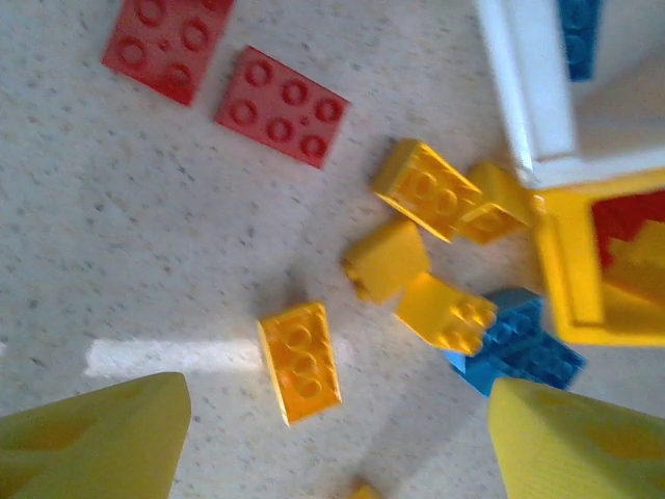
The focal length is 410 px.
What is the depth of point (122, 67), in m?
0.137
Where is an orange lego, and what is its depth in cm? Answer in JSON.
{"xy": [299, 361], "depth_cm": 20.2}
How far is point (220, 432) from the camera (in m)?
0.222
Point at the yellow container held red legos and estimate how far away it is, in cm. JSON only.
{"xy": [623, 219], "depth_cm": 26.4}
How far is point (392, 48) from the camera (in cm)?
19.3
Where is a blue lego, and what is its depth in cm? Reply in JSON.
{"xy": [580, 35], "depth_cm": 20.0}
